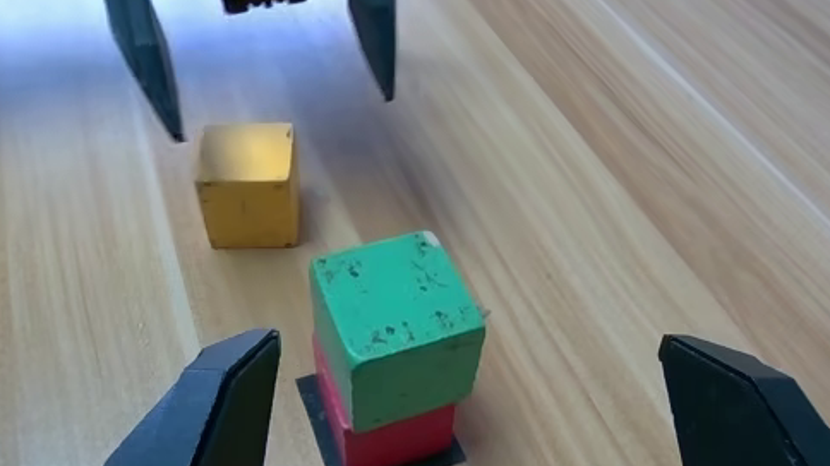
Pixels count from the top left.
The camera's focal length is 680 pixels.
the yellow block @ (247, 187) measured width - 4.2cm
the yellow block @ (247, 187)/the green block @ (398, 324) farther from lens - the yellow block
